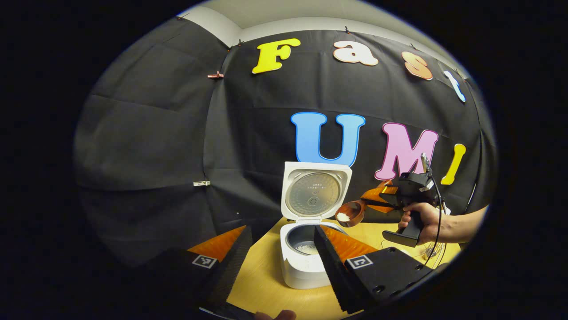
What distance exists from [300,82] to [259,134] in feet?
1.23

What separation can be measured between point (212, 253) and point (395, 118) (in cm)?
75.1

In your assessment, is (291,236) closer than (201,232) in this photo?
Yes

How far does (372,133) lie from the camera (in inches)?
20.88

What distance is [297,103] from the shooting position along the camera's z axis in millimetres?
620

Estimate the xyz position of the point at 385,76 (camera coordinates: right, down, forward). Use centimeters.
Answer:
(49.0, -47.0, 42.2)

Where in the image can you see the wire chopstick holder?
[428, 252]

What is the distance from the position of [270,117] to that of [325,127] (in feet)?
0.91

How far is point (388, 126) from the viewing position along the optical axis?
486 mm

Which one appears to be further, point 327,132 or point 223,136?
point 223,136

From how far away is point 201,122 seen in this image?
25.05 inches

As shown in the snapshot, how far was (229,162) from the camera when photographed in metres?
0.78

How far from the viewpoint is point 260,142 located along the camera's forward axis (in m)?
0.74

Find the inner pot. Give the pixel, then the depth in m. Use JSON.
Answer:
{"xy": [305, 245], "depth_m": 0.479}

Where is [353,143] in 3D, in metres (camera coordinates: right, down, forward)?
(0.315, -0.099, 0.573)

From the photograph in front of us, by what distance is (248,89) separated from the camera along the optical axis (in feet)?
2.23

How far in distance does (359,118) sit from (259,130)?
497 millimetres

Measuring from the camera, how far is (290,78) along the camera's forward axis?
60.3cm

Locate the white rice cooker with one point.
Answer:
(306, 271)

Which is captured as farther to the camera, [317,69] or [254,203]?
[254,203]

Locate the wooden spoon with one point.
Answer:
(350, 212)
